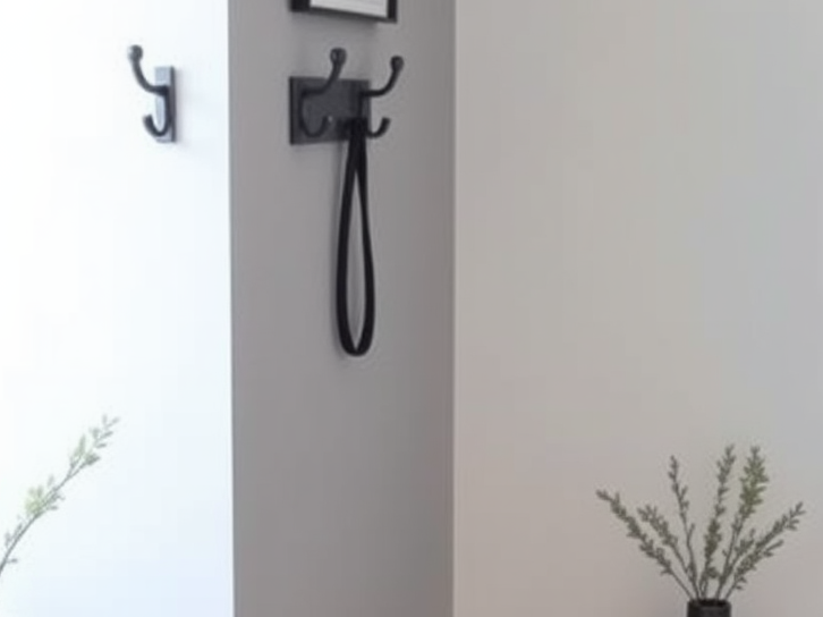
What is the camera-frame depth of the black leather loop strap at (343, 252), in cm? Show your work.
Edge pixels: (355, 118), (355, 358)
Real span across the line of sight: about 35.7 cm
Apparent span = 358 - 118 = 240 px
Focal length: about 1920 px
Depth = focal length * real span / apparent span = 1920 * 35.7 / 240 = 285.6 cm
